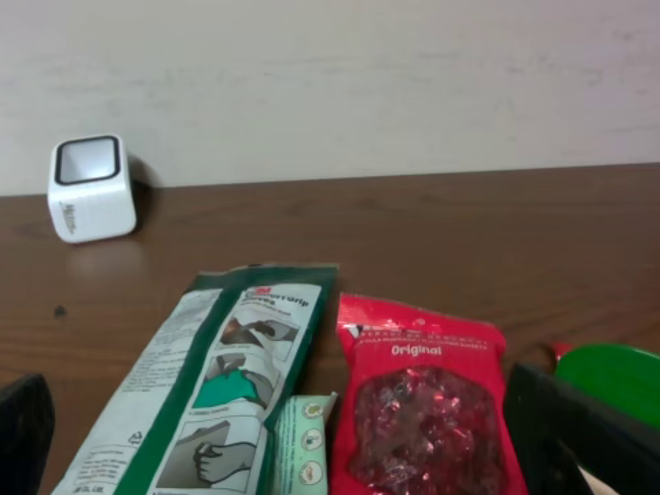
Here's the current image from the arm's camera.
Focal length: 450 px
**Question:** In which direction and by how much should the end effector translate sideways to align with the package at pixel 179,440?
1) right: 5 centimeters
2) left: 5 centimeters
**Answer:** 2

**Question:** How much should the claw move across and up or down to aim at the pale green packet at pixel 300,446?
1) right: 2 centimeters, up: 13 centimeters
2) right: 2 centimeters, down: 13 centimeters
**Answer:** 2

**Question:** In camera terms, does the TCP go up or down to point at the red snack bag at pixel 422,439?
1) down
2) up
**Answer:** 1

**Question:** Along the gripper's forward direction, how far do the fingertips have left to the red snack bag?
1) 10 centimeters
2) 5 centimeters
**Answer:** 1

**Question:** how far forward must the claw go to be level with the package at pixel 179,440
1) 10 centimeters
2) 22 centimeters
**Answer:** 1

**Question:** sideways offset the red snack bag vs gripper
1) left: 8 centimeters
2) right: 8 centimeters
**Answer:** 2

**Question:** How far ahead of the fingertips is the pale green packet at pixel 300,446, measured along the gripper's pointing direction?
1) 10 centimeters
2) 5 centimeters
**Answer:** 1

